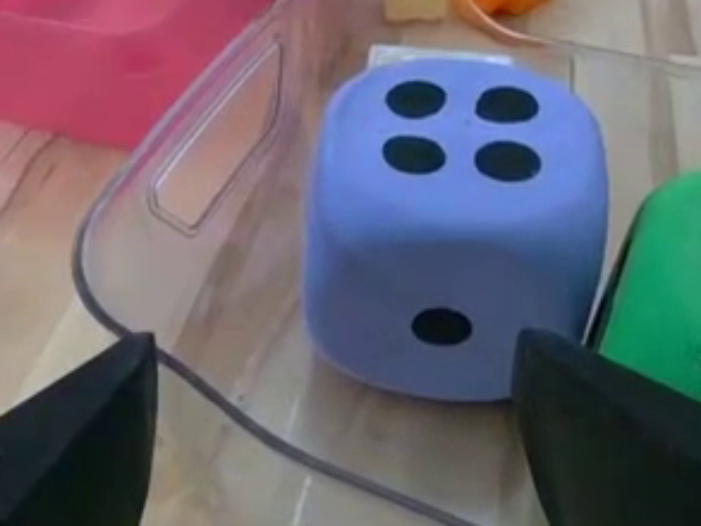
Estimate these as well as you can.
the point at 623,108 rearward offset from the point at 345,166 - 6.3 inches
the point at 367,393 depth (from camera) - 10.3 inches
the point at 72,381 distance from viewpoint - 3.4 inches
range to the point at 697,448 - 2.9 inches
